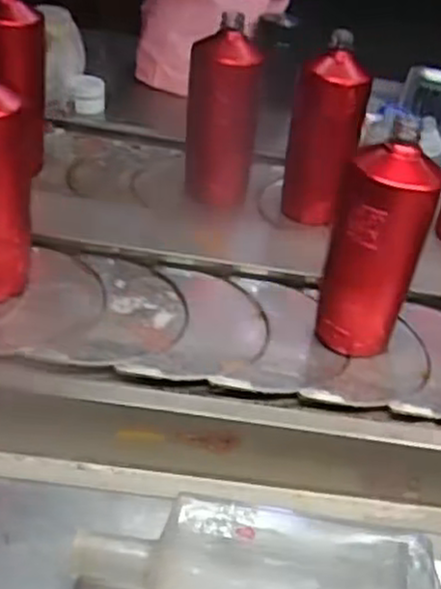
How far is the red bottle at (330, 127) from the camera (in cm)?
86.8
